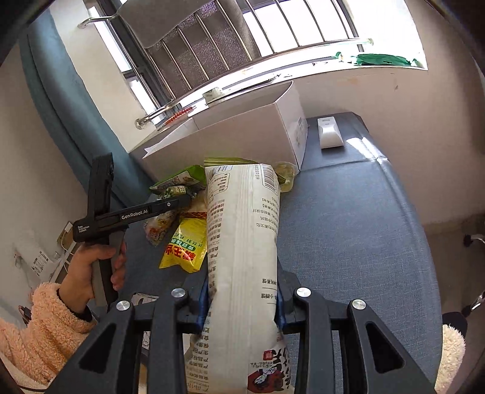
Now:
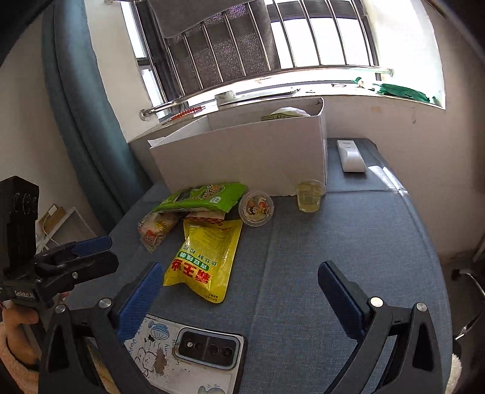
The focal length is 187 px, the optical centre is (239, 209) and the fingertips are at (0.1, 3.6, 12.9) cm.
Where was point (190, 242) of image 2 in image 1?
[180, 230]
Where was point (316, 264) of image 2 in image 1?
[288, 238]
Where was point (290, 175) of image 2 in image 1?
[263, 160]
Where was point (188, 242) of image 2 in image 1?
[178, 231]
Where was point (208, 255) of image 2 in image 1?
[195, 239]
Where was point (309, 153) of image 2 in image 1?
[276, 138]
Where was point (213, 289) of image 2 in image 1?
[197, 264]
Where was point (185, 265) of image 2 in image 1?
[174, 248]
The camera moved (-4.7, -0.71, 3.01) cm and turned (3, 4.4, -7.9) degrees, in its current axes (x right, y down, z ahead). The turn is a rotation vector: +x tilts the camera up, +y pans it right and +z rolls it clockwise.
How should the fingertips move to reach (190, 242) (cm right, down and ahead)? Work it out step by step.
In image 1: (180, 230)
Lens distortion: small
With the camera's turn undone = (180, 230) rotated by (-3, -4.4, 7.9) degrees = (160, 231)
Parallax in x = 160 - 190 = -30 px
Pixels from centre = 160 - 239 = -79 px
Depth = (focal length * move right - pixels from centre * move ahead) / parallax = (187 * (-4.7) - (-79) * 3.01) / (-30) = (-878.9 - (-237.79)) / (-30) = -641.11 / (-30) = 21.4 cm
Right of the camera ≈ -5.8 cm
Down from the camera ≈ 3.8 cm
From the fingertips = (right, down, depth) - fingertips = (-5.8, 3.8, 21.4) - (0.1, 3.6, 12.9) = (-5.9, 0.2, 8.5) cm
Between the fingers? no
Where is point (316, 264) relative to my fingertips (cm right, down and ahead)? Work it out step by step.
In image 1: (288, 238)
Lens distortion: too large to triangulate
Depth by eye ≈ 17.9 cm
Right of the camera ≈ 8.2 cm
Down from the camera ≈ 5.7 cm
From the fingertips = (right, down, depth) - fingertips = (8.2, 5.7, 17.9) - (0.1, 3.6, 12.9) = (8.1, 2.1, 5.0) cm
Between the fingers? no
